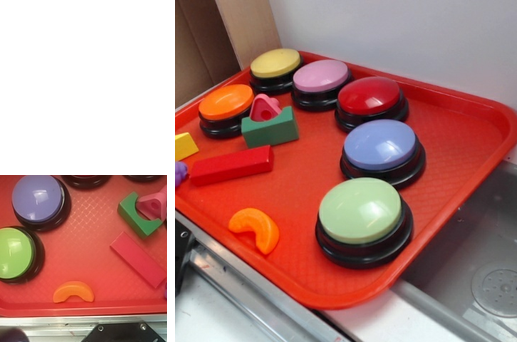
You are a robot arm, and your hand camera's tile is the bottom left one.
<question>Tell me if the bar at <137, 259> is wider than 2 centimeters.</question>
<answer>yes</answer>
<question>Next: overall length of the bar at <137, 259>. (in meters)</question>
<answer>0.094 meters</answer>
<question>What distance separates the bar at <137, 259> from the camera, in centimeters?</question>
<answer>28.1 centimeters</answer>
